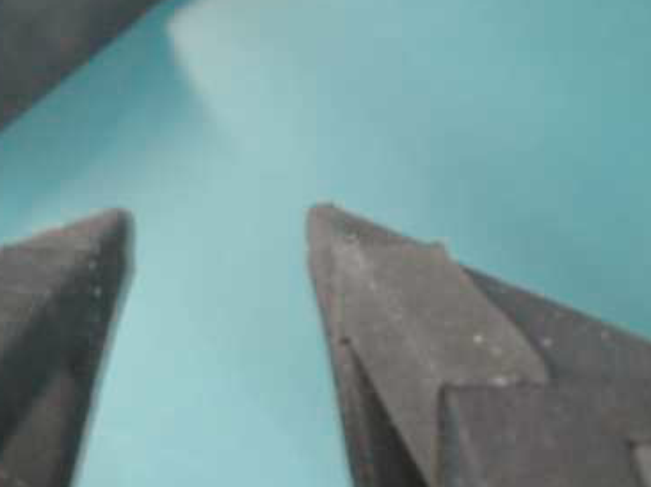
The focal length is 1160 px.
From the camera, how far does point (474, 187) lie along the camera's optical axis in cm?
32.8

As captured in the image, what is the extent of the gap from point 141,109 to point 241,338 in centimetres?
9.0

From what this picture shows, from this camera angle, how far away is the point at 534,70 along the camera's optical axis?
0.350m

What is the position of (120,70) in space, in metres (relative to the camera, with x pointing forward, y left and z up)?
(0.364, 0.065, 0.055)

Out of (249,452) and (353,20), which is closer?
(249,452)

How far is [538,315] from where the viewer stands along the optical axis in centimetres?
10.3

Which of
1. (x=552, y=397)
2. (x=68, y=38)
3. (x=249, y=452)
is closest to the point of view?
(x=552, y=397)

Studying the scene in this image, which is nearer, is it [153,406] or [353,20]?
[153,406]

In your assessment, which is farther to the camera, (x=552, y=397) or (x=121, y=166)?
(x=121, y=166)

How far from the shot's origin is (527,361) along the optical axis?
0.093 metres

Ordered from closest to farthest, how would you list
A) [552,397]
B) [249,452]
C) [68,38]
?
[552,397], [249,452], [68,38]

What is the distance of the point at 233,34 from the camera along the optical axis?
1.205ft

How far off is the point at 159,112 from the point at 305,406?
0.359 feet

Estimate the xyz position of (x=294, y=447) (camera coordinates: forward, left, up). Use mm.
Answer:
(289, 8, -51)

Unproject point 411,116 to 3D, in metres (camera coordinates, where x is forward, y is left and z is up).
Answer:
(0.341, -0.025, 0.037)

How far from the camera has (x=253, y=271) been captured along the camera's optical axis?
315 mm

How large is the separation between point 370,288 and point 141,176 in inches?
9.13

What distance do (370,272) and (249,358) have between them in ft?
0.619

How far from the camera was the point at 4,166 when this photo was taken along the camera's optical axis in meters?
0.345

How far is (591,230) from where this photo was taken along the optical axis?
32.0 centimetres

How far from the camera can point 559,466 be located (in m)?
0.079

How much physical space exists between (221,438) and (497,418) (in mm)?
212

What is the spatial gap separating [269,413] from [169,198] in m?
0.074
